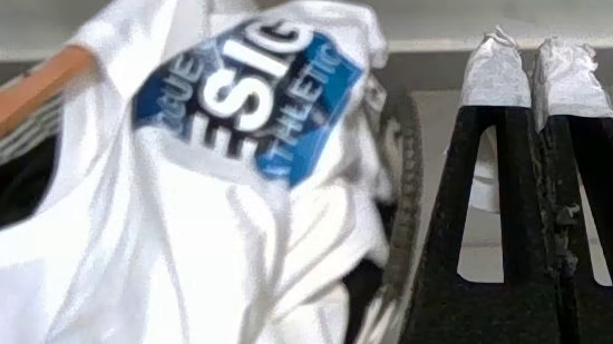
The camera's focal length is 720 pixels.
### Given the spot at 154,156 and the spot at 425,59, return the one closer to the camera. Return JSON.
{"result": "spot at 154,156"}

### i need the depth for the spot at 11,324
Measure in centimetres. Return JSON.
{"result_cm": 47.8}

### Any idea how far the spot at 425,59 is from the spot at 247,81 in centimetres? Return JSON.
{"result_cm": 48.8}

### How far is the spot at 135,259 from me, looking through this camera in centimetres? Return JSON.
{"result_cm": 44.3}

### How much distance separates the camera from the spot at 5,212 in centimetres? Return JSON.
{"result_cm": 57.8}

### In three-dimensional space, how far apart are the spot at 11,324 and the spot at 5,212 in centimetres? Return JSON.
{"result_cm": 12.4}

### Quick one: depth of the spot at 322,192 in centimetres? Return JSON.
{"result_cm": 46.1}

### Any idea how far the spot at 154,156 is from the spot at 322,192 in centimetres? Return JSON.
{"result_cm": 9.9}

